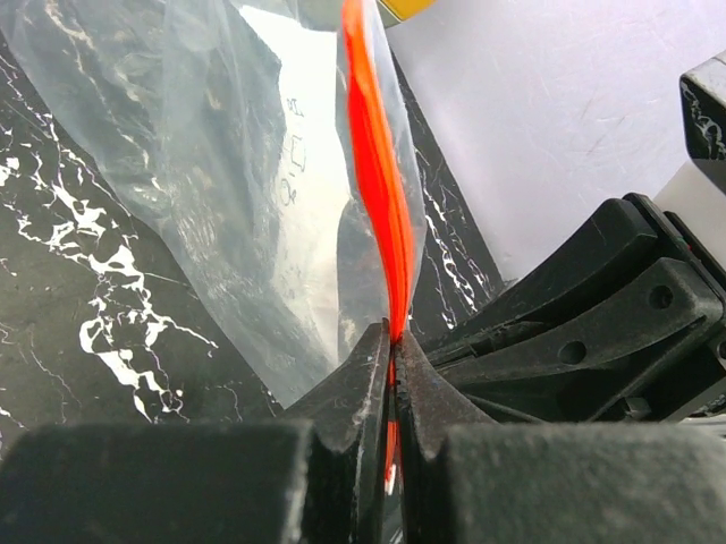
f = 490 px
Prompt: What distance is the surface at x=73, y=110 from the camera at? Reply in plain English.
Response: The surface at x=73, y=110 appears at a camera distance of 339 millimeters.

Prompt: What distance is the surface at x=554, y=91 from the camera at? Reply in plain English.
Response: The surface at x=554, y=91 appears at a camera distance of 629 millimeters.

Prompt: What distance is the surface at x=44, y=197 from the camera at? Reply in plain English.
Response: The surface at x=44, y=197 appears at a camera distance of 313 millimeters.

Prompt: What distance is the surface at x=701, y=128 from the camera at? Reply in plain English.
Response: The surface at x=701, y=128 appears at a camera distance of 148 millimeters.

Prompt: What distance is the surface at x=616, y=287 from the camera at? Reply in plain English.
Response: The surface at x=616, y=287 appears at a camera distance of 170 millimeters.

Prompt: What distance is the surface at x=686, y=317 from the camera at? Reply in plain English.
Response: The surface at x=686, y=317 appears at a camera distance of 139 millimeters.

